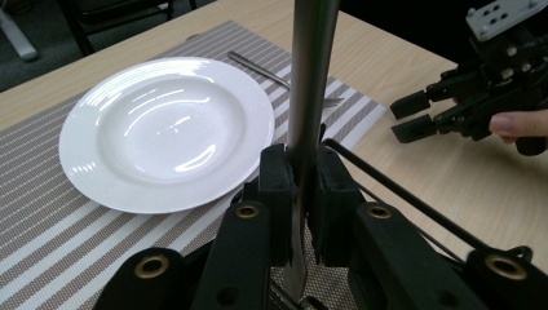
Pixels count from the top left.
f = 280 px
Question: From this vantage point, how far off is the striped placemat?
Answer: About 24.5 cm.

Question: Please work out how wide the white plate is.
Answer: About 20.6 cm.

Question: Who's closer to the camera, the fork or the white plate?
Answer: The white plate.

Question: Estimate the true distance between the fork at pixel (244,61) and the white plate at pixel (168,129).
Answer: About 16.0 cm.

